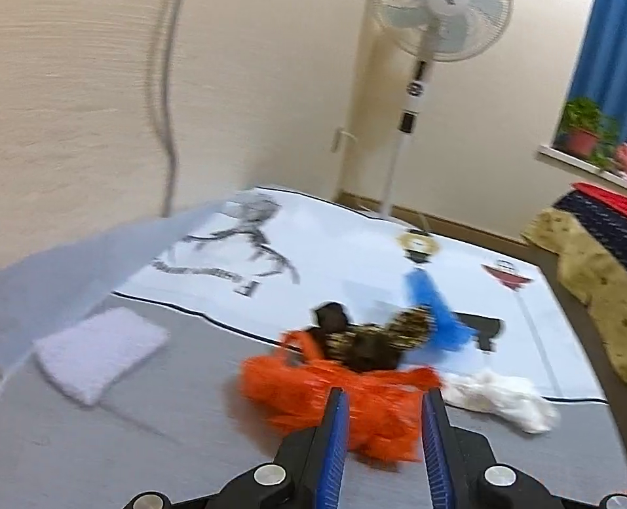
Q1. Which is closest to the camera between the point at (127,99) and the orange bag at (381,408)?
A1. The orange bag at (381,408)

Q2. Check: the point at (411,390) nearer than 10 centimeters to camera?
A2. No

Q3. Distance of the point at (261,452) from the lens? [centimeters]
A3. 22.2 centimeters

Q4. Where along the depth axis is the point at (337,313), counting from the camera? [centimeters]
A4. 31.0 centimeters

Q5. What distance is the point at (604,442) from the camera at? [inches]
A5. 9.4 inches

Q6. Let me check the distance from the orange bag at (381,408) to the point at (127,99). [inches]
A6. 12.2 inches

